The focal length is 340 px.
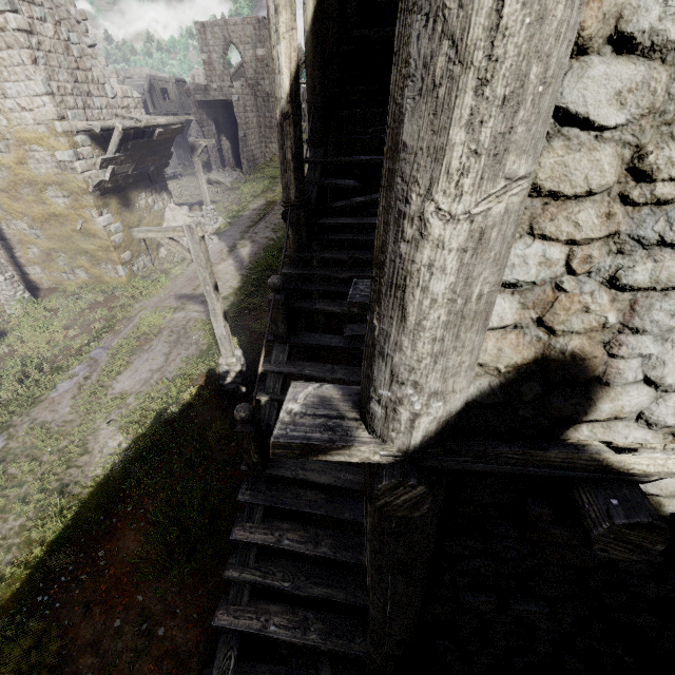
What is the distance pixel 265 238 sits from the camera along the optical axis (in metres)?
18.8

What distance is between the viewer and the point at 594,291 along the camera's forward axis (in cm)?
133

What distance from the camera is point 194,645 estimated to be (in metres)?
5.27

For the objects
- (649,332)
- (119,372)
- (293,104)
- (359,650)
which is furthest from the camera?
(119,372)

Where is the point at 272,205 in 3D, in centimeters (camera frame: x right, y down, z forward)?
(-452, -922, 2352)

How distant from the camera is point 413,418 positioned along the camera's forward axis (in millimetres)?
1626

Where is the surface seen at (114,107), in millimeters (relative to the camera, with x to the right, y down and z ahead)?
(-9842, -10168, 14891)

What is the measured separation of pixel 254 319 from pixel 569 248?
12398 mm

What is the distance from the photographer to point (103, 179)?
13656 mm

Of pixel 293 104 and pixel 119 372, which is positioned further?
pixel 119 372

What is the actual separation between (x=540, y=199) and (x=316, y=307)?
5220 mm

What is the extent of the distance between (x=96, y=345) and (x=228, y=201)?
53.8 ft

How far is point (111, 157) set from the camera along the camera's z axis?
13.2m

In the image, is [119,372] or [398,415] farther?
[119,372]

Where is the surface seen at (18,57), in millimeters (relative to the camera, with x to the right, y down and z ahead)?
(-10568, -9276, 11180)

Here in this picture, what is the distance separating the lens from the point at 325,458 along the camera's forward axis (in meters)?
1.88

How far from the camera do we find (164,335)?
12180 mm

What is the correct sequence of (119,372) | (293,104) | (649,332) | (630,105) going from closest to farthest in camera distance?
1. (630,105)
2. (649,332)
3. (293,104)
4. (119,372)

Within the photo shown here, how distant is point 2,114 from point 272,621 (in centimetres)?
1800

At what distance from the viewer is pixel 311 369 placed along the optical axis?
6043mm

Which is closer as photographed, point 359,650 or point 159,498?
point 359,650

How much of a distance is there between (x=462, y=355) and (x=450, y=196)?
26.3 inches

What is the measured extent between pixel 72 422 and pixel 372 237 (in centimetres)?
929
